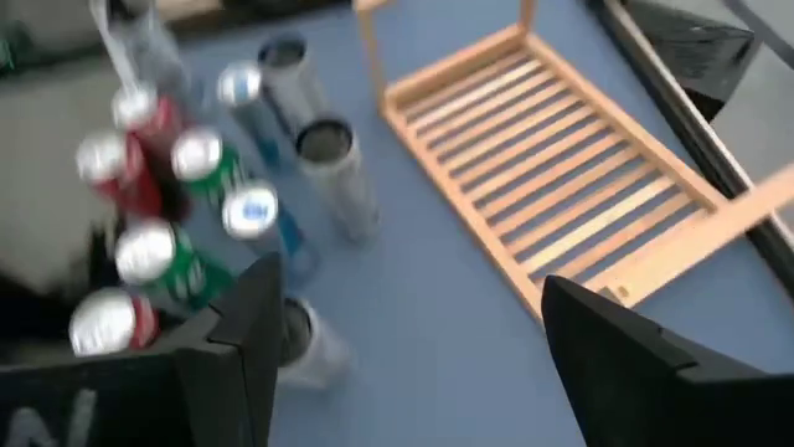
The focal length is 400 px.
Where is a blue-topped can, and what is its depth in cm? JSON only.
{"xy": [243, 99], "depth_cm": 42.8}
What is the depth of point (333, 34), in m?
0.666
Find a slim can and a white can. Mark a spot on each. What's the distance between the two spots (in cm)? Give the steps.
Slim can: pixel (161, 266), depth ~ 35.1 cm
White can: pixel (315, 366), depth ~ 31.9 cm
Offset in the image plane ~ 16.2 cm
Depth offset = 35.1 - 31.9 = 3.2 cm
Total distance = sqrt(offset in the image plane**2 + depth offset**2) = sqrt(16.2**2 + 3.2**2) = 16.5 cm
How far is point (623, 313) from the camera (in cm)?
8.0
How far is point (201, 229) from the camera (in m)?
0.512
